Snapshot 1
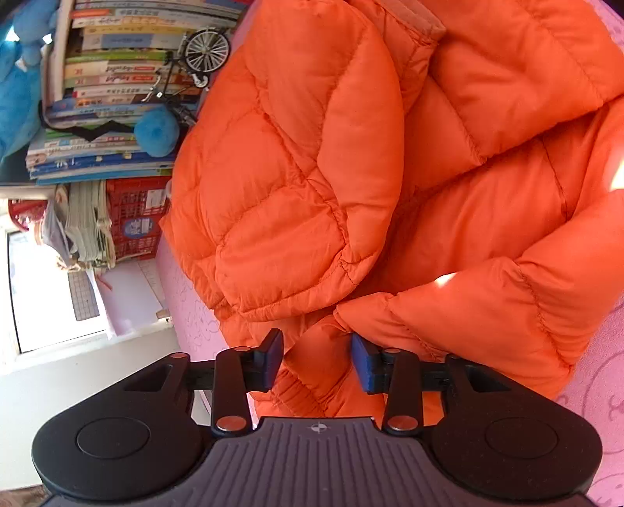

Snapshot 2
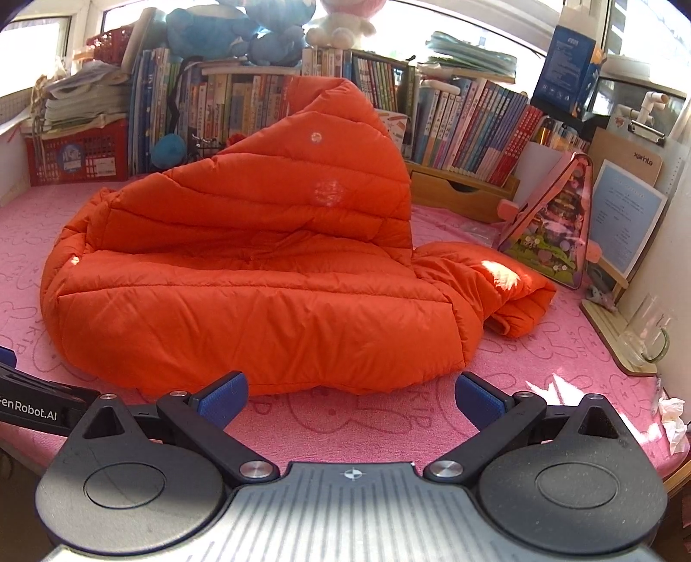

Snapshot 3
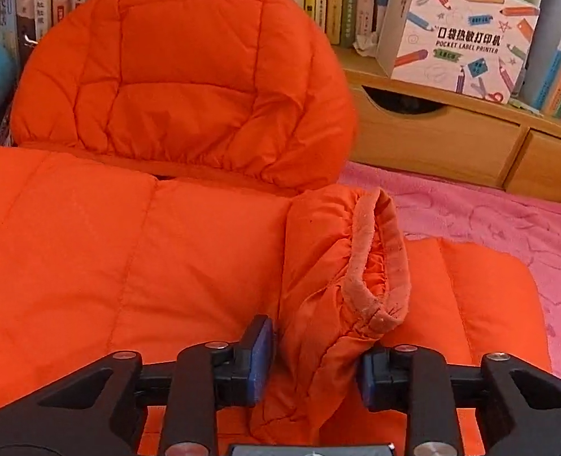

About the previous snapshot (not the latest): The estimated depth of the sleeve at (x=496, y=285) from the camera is 13.7 in.
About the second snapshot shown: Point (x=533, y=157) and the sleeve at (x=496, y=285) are 16.8 in apart.
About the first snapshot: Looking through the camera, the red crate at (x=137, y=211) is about 20.0 in away.
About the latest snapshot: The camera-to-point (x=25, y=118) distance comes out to 9.9 in.
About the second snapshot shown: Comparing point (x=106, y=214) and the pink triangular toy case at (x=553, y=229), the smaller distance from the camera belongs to point (x=106, y=214).
